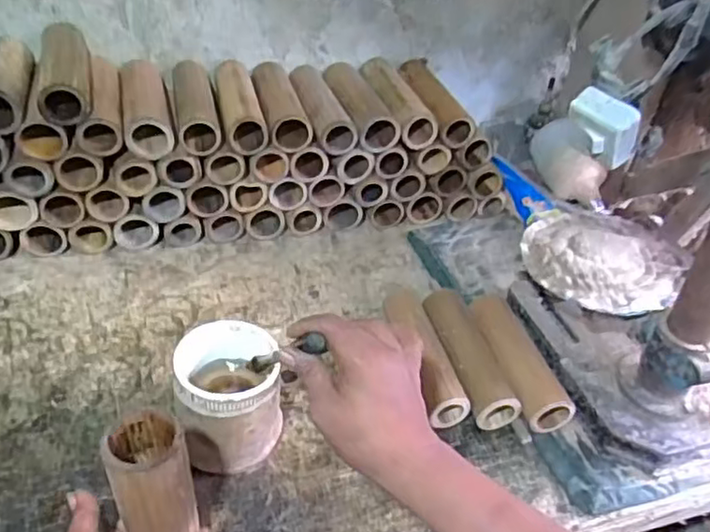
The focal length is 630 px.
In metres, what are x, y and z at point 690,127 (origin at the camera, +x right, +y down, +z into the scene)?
(0.497, -0.205, 0.930)

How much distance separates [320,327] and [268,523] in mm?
242

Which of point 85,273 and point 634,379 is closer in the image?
point 634,379

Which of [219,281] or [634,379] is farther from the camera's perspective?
[219,281]

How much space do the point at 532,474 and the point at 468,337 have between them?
165mm

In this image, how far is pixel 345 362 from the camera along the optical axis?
0.45 metres

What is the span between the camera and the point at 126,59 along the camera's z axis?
87.7cm

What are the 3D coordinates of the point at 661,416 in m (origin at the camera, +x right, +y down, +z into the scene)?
(0.319, 0.157, 0.658)

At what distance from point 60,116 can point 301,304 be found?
36.1cm

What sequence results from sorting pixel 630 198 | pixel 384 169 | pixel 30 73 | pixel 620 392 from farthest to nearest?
pixel 630 198
pixel 384 169
pixel 30 73
pixel 620 392

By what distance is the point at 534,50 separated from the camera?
1046 millimetres

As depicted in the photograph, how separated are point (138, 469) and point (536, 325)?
1.640ft

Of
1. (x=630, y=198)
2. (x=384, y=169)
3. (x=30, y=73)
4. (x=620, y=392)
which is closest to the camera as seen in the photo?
(x=620, y=392)

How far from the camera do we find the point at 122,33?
0.86 metres

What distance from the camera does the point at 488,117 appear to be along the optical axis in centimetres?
110.5

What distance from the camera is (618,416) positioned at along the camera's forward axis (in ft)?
2.17

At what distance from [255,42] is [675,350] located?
0.68m

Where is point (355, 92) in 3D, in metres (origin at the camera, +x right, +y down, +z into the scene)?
(0.001, -0.247, 0.897)

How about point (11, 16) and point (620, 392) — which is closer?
point (620, 392)

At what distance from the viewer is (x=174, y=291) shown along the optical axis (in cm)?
81.6

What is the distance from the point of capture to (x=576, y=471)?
653mm

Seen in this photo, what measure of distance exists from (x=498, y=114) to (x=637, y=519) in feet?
2.32

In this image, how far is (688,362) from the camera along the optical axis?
0.62m
